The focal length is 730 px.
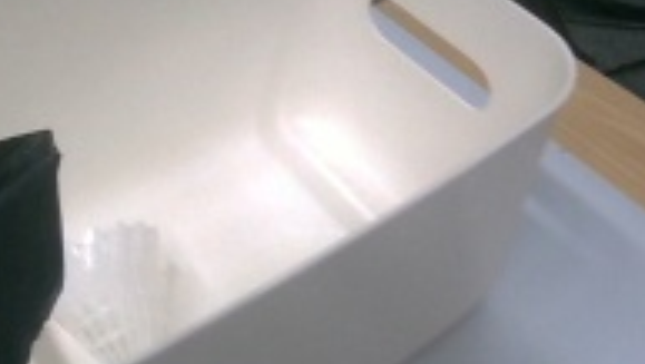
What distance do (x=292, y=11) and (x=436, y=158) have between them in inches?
4.33

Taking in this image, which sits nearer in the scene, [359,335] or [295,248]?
[359,335]

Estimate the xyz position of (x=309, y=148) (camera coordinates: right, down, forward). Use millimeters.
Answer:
(-9, -20, 429)

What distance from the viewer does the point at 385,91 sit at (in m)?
0.379

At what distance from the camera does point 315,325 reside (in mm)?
240

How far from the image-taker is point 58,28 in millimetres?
315

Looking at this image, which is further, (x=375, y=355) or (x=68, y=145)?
(x=68, y=145)

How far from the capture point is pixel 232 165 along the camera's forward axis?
422 mm

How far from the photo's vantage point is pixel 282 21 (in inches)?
15.40

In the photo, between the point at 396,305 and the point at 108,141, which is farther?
the point at 108,141

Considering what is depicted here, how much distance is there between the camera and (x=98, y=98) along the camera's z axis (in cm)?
35.3

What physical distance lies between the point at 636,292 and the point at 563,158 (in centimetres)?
9.2

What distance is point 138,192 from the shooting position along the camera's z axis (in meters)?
0.400

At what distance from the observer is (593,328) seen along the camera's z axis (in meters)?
0.362

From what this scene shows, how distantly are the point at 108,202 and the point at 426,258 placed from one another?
0.201 meters

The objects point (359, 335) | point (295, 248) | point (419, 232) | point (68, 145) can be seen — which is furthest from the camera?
point (295, 248)

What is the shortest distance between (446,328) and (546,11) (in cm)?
124.9

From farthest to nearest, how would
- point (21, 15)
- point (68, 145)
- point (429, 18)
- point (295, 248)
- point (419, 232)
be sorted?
point (295, 248) → point (68, 145) → point (429, 18) → point (21, 15) → point (419, 232)

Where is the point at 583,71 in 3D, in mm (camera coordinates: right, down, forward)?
(183, -78, 518)

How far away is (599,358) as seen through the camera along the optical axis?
0.351 meters

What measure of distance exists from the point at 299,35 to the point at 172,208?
119mm

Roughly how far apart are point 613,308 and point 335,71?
0.186 metres

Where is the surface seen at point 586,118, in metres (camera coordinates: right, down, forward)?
(0.174, -0.043, 0.488)
